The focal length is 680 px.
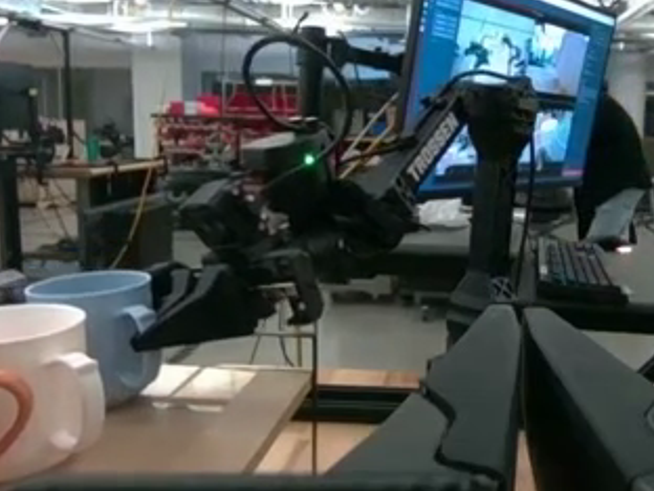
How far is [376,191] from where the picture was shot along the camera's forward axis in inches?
23.97

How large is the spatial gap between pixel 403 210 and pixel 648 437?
0.57 m

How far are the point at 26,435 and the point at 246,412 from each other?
0.16m

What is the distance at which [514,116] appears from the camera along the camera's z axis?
2.414 feet

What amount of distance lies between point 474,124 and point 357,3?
4.32 m

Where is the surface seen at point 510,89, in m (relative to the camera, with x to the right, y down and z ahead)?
(0.205, -0.176, 0.734)

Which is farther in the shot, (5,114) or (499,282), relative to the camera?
(5,114)

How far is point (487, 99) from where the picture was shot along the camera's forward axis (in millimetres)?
733

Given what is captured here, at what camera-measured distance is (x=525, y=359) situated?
0.09 m

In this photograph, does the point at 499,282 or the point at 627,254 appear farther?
the point at 627,254

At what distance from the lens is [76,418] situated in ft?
1.42

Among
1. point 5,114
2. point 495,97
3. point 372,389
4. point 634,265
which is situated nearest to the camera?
point 495,97

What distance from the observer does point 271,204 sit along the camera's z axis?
0.54 meters

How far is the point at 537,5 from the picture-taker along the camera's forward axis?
123.8 cm

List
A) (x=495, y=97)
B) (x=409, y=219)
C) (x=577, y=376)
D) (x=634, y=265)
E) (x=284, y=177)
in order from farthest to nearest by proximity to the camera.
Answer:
(x=634, y=265), (x=495, y=97), (x=409, y=219), (x=284, y=177), (x=577, y=376)

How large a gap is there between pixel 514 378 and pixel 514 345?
0.034 ft

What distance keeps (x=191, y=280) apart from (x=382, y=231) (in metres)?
0.17

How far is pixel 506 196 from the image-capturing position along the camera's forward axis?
0.76 m

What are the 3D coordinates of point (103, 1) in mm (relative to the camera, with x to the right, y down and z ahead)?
(-1528, -1717, 5044)

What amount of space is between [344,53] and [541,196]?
1.867 ft

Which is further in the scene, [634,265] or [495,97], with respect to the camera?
[634,265]

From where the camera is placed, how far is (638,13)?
4364 millimetres

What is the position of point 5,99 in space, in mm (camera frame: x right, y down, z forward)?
(-1647, -770, 3886)
